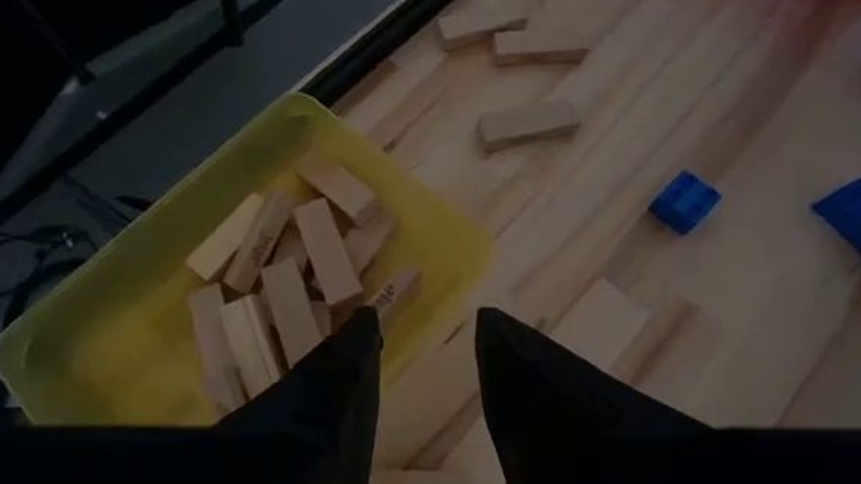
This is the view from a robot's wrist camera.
Would the centre of the photo get closer to the yellow tray at 96,352 if the yellow tray at 96,352 were nudged slightly rightward? Answer: yes
Is it false that the yellow tray at 96,352 sits right of the photo's centre? Answer: yes
